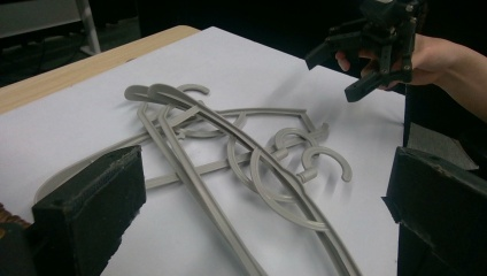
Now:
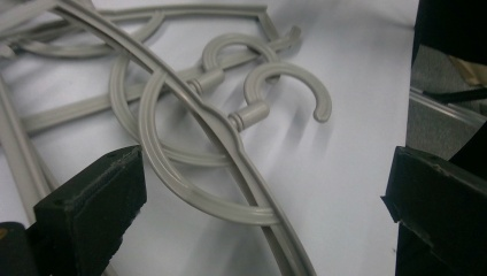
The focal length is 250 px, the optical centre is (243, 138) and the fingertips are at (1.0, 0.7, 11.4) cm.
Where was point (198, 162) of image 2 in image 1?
[279, 199]
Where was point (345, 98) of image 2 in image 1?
[359, 169]
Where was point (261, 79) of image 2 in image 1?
[310, 156]
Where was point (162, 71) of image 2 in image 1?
[256, 147]
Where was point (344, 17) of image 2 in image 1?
[355, 117]
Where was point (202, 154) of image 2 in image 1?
[279, 195]
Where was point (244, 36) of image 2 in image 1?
[296, 129]
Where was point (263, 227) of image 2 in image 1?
[318, 233]
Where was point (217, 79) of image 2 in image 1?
[285, 154]
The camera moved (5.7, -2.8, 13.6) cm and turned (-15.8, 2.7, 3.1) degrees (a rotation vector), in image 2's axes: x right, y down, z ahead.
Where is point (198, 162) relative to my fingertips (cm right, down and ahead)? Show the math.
Match in image 1: (279, 199)
Lens distortion: small
With the camera's turn undone = (279, 199) rotated by (15.8, -2.7, -3.1) degrees = (267, 127)
Parallax in x = 267 - 198 = 69 px
Pixels from centre = 267 - 243 = 24 px
Depth = (focal length * move right - pixels from centre * move ahead) / parallax = (250 * 5.7 - 24 * 13.6) / 69 = (1425 - 326.4) / 69 = 1098.6 / 69 = 15.9 cm
Right of the camera = (x - centre x) * depth / focal length = (198 - 243) * 15.9 / 250 = -2.9 cm
Down from the camera = (y - centre y) * depth / focal length = (162 - 138) * 15.9 / 250 = 1.5 cm
Offset = (right, down, depth) - fingertips = (-2.9, 1.5, 15.9) - (1.0, 0.7, 11.4) = (-3.9, 0.8, 4.5) cm
Would the fingertips close on that exact spot? no
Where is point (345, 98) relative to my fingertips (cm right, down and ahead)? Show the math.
Match in image 1: (359, 169)
Lens distortion: small
With the camera's turn undone = (359, 169) rotated by (15.8, -2.7, -3.1) degrees = (345, 94)
Parallax in y = 94 - 98 = -4 px, too small to triangulate
Depth by eye: about 22.5 cm
Right of the camera = (x - centre x) * depth / focal length = (345 - 243) * 22.5 / 250 = 9.2 cm
Down from the camera = (y - centre y) * depth / focal length = (98 - 138) * 22.5 / 250 = -3.6 cm
Offset = (right, down, depth) - fingertips = (9.2, -3.6, 22.5) - (1.0, 0.7, 11.4) = (8.2, -4.3, 11.1) cm
Would the fingertips close on that exact spot? no
